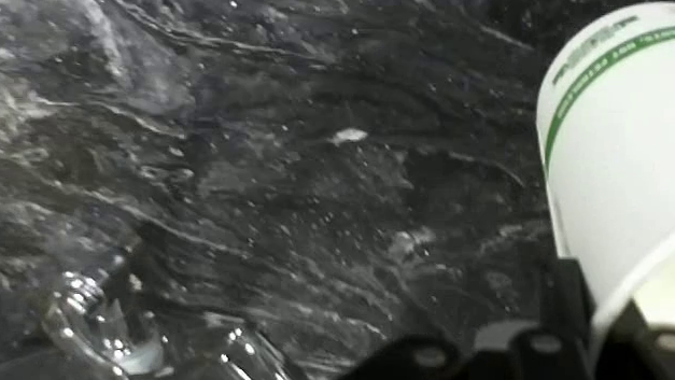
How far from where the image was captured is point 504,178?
341 millimetres

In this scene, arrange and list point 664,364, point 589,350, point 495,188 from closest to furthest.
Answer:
point 664,364, point 589,350, point 495,188

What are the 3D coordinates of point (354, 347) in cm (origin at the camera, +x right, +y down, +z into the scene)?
(1.0, 8.5, 42.5)

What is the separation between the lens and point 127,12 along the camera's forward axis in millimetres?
383

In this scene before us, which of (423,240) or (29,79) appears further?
(29,79)

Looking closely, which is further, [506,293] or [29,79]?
[29,79]

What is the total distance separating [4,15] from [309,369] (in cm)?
24.0

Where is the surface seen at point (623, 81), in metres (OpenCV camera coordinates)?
(0.067, -0.026, 0.181)

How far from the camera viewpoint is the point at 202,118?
0.39 m

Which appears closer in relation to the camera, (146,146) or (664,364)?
(664,364)

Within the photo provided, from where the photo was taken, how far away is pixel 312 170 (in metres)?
0.38

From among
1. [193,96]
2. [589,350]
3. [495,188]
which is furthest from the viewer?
[193,96]

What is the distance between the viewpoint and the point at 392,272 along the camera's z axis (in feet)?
1.28

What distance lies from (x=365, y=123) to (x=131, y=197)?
15.0 cm

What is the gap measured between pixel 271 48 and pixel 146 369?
0.18 m

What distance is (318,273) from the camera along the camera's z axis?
411 millimetres

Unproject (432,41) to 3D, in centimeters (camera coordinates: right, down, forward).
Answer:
(3.9, -6.1, 32.6)

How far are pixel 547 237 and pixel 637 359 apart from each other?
224 mm

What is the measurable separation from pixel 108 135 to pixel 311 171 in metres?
0.12

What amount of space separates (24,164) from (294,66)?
7.41 inches

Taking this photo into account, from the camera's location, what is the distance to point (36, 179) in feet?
1.51

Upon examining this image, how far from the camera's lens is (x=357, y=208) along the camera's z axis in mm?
381

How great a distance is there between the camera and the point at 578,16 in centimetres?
29.5
